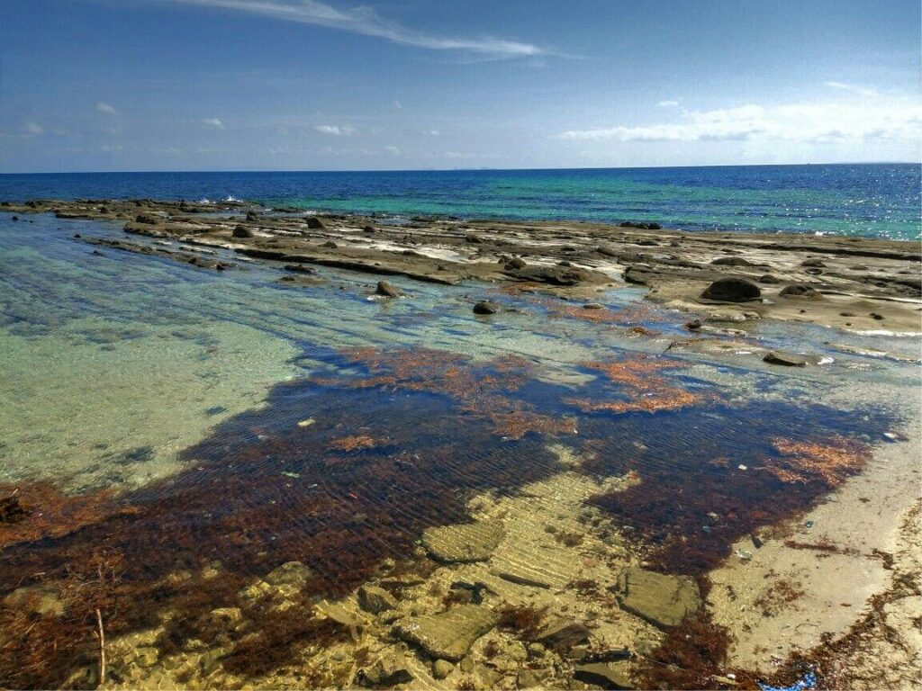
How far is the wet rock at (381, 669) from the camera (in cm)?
313.3
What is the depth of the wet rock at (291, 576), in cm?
389.1
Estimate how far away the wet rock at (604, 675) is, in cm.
312.1
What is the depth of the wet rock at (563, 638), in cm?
339.1
